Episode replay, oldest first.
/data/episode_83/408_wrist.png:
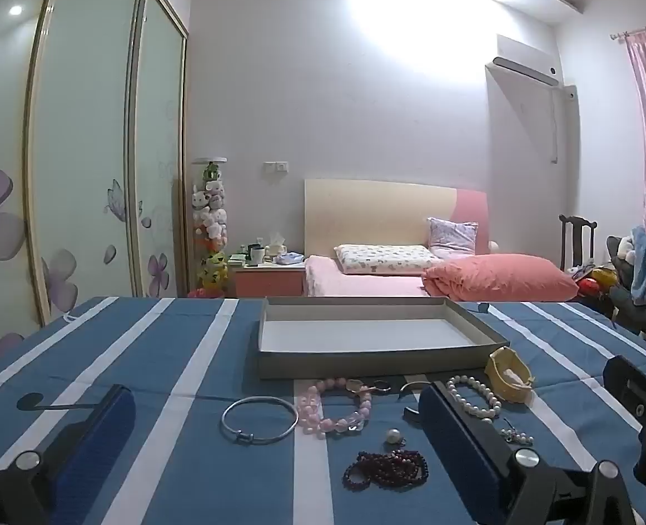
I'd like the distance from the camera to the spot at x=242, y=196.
About 240 centimetres
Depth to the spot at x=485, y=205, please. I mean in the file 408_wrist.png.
About 252 centimetres
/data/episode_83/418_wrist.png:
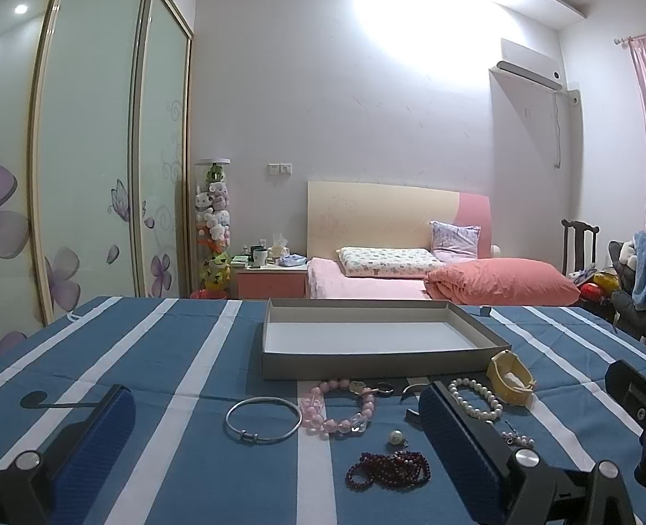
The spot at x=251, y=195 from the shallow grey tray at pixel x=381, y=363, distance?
About 220 centimetres
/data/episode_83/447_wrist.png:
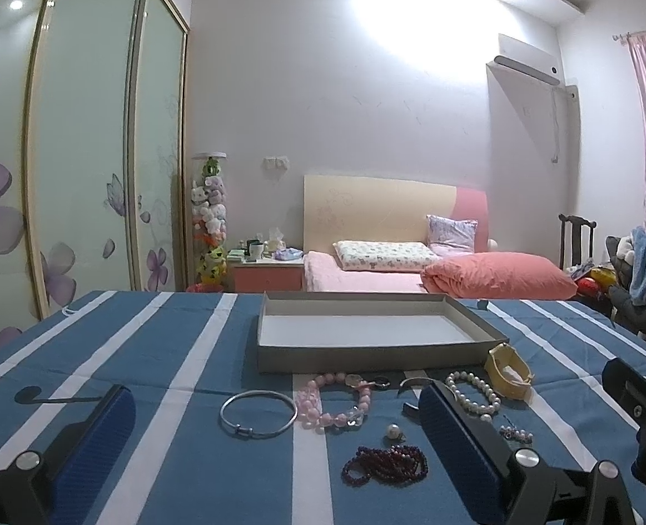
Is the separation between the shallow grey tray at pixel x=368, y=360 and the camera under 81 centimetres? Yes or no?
Yes
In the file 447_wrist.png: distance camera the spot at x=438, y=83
About 239 centimetres
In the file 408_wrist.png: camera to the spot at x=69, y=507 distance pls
About 5 centimetres
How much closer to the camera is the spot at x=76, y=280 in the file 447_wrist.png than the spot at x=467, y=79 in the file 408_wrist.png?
137 centimetres
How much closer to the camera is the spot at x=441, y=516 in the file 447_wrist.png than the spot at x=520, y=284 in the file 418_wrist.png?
118 centimetres
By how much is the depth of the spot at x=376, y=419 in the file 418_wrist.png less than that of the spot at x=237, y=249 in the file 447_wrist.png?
214 centimetres
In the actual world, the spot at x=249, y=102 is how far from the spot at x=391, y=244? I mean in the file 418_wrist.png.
About 148 centimetres
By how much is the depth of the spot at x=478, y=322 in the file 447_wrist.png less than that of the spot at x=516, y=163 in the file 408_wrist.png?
210 centimetres
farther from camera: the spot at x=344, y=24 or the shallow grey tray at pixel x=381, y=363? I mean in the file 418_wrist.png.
The spot at x=344, y=24
